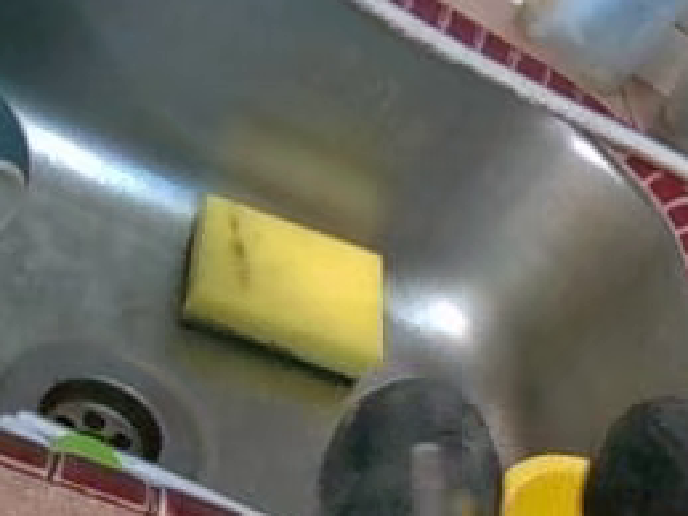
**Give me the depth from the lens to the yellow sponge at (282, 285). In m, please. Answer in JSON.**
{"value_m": 0.51}

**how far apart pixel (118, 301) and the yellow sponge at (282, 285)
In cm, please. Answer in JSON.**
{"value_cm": 8}

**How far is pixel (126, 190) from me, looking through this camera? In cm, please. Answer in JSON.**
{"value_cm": 53}

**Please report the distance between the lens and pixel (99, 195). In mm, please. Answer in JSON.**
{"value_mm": 524}

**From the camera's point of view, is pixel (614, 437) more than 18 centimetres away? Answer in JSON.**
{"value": false}

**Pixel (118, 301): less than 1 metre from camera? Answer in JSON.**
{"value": true}

